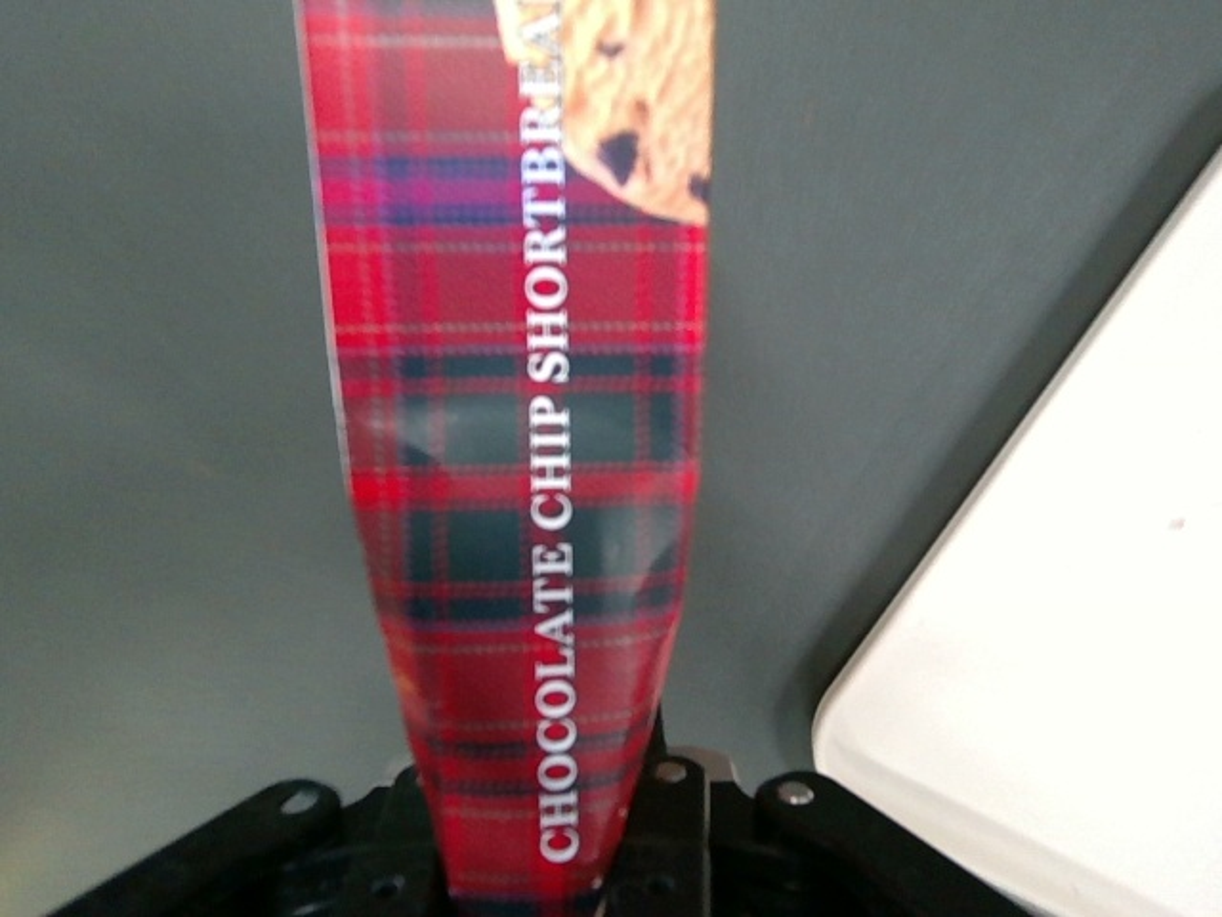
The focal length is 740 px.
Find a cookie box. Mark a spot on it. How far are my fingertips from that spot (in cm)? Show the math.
Where the fingertips would meet: pixel (561, 705), depth ≈ 16.3 cm
Cookie box: pixel (527, 440), depth ≈ 6.9 cm
Forward = object depth − fingertip depth = 6.9 − 16.3 = -9.4 cm
Right of the fingertips ≈ 0.4 cm
Down from the fingertips ≈ -5.5 cm
Straight-line distance = √(forward² + right² + down²) = √((-9.4)² + 0.4² + (-5.5)²) = 10.9 cm
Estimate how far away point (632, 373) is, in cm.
6.9
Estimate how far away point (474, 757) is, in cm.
7.7
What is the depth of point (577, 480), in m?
0.07
